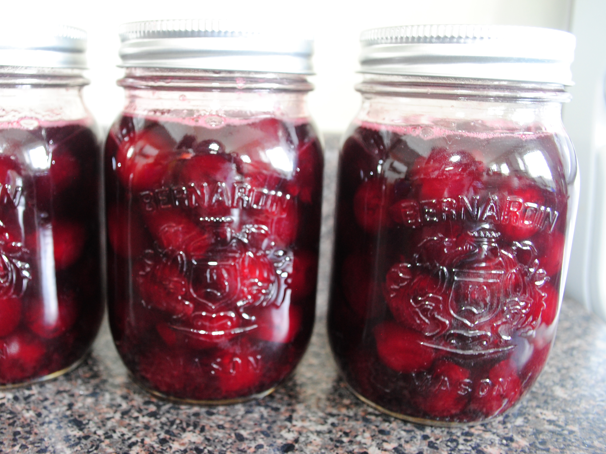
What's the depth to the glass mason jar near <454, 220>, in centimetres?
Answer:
Approx. 24.6 cm
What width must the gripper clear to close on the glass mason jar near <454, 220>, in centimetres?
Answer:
Approx. 8.0 cm
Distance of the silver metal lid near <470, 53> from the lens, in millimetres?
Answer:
Approx. 239 mm
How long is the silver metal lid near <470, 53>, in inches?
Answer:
Approx. 2.7 in
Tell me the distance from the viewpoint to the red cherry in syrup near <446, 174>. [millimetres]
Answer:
Approx. 246 mm
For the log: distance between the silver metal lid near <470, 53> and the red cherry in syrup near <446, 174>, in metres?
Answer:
Approx. 0.040 m
